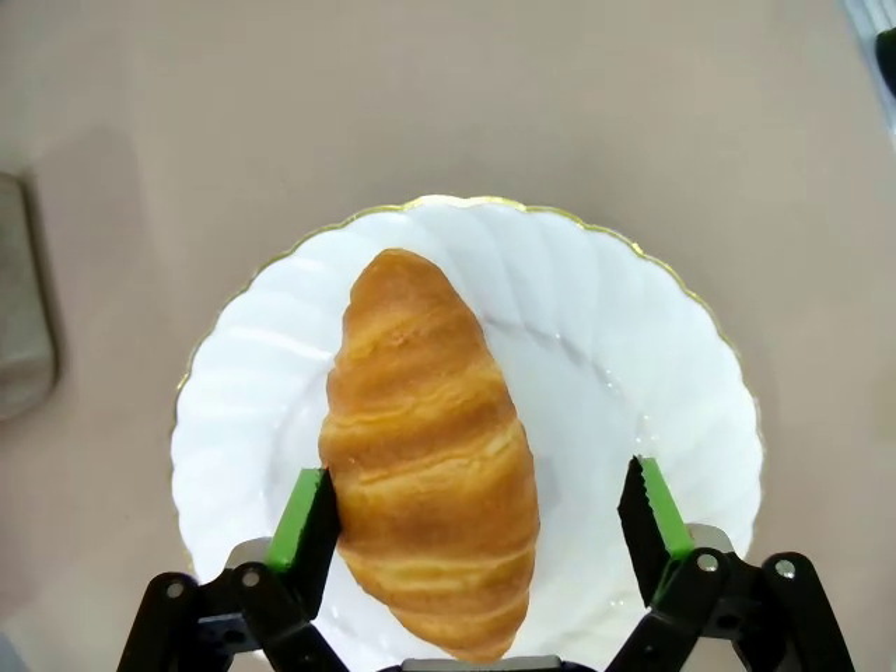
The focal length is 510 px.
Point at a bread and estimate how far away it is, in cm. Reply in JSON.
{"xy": [424, 448], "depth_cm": 13.0}
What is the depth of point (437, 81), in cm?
16.1
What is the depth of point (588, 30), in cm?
15.5
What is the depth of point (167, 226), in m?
0.174
